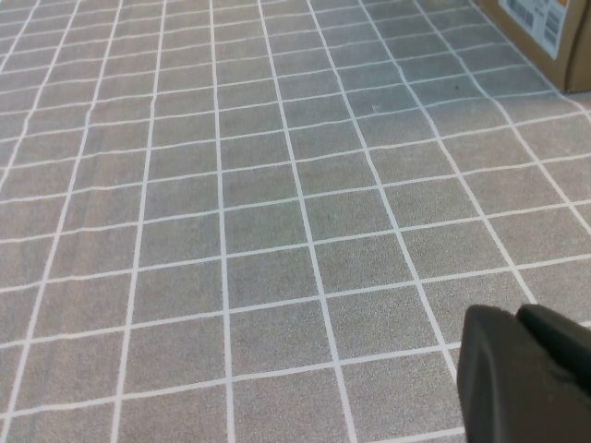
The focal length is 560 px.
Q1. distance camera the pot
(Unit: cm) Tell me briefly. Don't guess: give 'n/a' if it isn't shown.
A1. n/a

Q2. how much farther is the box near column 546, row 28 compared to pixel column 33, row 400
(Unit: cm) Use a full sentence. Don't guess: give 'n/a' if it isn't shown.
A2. Subtracting the depth of pixel column 33, row 400 from that of the box near column 546, row 28 gives 14.9 centimetres.

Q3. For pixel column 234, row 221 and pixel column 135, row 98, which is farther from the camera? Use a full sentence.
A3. Of pixel column 234, row 221 and pixel column 135, row 98, the more remote from the camera is pixel column 135, row 98.

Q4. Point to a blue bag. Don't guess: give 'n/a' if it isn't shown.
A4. n/a

